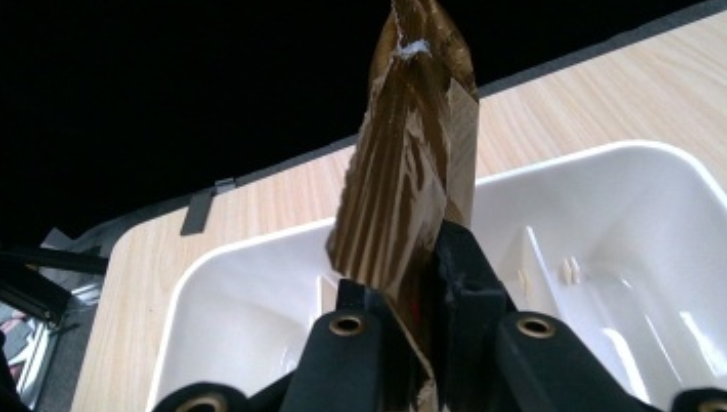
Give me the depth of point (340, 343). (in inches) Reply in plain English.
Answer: From the lens, point (340, 343) is about 2.6 inches away.
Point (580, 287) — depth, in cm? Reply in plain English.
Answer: The camera sees point (580, 287) at a depth of 24.5 centimetres.
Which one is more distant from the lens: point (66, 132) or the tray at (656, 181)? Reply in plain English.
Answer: Of point (66, 132) and the tray at (656, 181), the more distant from the viewpoint is point (66, 132).
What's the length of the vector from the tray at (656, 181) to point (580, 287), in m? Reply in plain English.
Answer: The segment joining the tray at (656, 181) and point (580, 287) has a length of 0.078 metres.
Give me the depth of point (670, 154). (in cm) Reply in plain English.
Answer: The range from the camera to point (670, 154) is 17.9 centimetres.
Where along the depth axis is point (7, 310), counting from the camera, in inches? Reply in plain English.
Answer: In camera coordinates, point (7, 310) has a depth of 50.5 inches.
